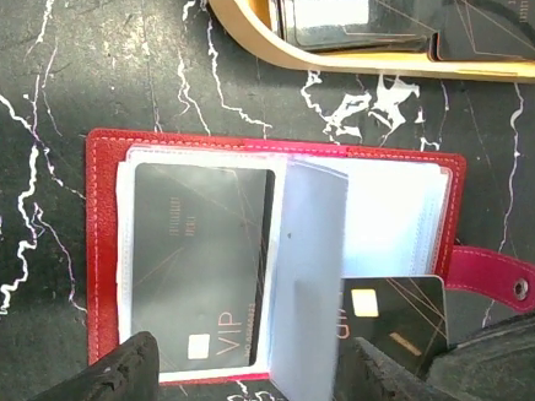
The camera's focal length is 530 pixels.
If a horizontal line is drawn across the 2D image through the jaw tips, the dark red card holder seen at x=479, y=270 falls above it.
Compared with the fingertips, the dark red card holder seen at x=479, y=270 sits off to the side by 10.4 cm to the right.
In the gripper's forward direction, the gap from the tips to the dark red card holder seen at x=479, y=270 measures 7.8 cm.
